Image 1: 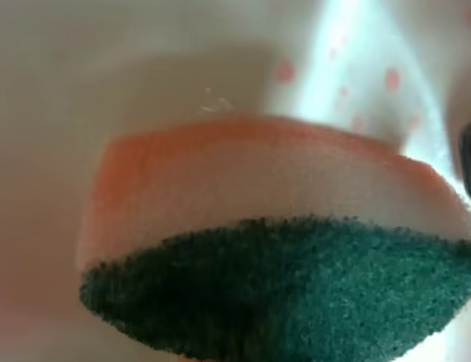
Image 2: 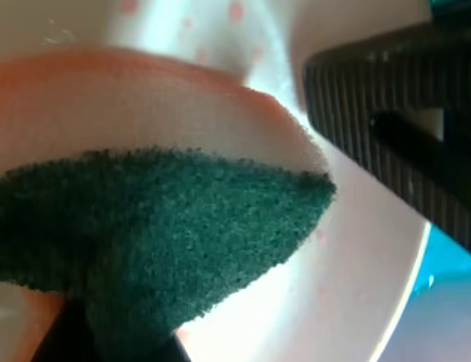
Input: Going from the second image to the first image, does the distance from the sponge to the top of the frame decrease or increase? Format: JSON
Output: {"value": "increase"}
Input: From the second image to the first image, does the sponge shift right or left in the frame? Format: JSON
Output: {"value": "right"}
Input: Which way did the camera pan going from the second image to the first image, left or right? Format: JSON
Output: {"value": "left"}
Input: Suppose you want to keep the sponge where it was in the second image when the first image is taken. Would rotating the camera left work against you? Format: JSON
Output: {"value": "yes"}
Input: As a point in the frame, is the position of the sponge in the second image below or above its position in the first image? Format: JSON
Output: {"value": "above"}
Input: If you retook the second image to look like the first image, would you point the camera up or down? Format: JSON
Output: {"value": "up"}
